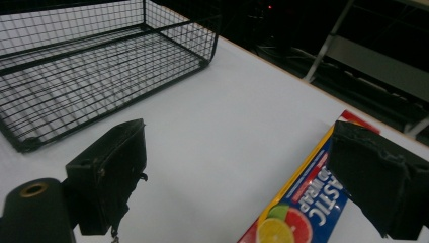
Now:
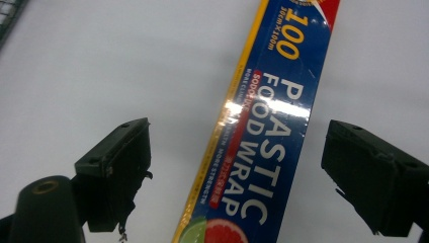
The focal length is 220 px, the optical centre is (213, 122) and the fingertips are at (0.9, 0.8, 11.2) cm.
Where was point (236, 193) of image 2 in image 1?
[307, 202]
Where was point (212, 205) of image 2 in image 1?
[293, 201]
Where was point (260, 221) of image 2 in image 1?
[319, 223]
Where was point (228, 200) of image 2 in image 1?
[302, 203]
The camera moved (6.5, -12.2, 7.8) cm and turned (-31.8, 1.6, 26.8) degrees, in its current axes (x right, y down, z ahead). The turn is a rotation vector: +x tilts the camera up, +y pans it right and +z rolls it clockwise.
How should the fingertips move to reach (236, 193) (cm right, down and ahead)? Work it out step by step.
In image 1: (307, 202)
Lens distortion: small
Corrected for the turn = (307, 202) rotated by (31.8, -1.6, -26.8) degrees = (298, 30)
Disparity in y = 30 - 193 = -163 px
Pixels from centre = 30 - 122 = -92 px
Depth = (focal length · move down - pixels from centre · move ahead) / disparity = (220 · (-12.2) - (-92) · 7.8) / (-163) = (-2684 - (-717.6)) / (-163) = -1966.4 / (-163) = 12.1 cm
Right of the camera = (x - centre x) · depth / focal length = (236 - 213) · 12.1 / 220 = 1.3 cm
Down from the camera = (y - centre y) · depth / focal length = (193 - 122) · 12.1 / 220 = 3.9 cm
Offset = (right, down, depth) - fingertips = (1.3, 3.9, 12.1) - (0.9, 0.8, 11.2) = (0.4, 3.1, 0.9) cm
Is that point where the fingertips would close? no
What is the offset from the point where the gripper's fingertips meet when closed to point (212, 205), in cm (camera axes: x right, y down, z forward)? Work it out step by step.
In image 1: (293, 201)
Lens distortion: small
Corrected for the turn = (293, 201) rotated by (31.8, -1.6, -26.8) degrees = (285, 36)
Disparity in y = 36 - 205 = -169 px
Pixels from centre = 36 - 122 = -86 px
Depth = (focal length · move down - pixels from centre · move ahead) / disparity = (220 · (-12.2) - (-86) · 7.8) / (-169) = (-2684 - (-670.8)) / (-169) = -2013.2 / (-169) = 11.9 cm
Right of the camera = (x - centre x) · depth / focal length = (212 - 213) · 11.9 / 220 = -0.1 cm
Down from the camera = (y - centre y) · depth / focal length = (205 - 122) · 11.9 / 220 = 4.5 cm
Offset = (right, down, depth) - fingertips = (-0.1, 4.5, 11.9) - (0.9, 0.8, 11.2) = (-1.0, 3.7, 0.7) cm
Is that point where the fingertips would close? no
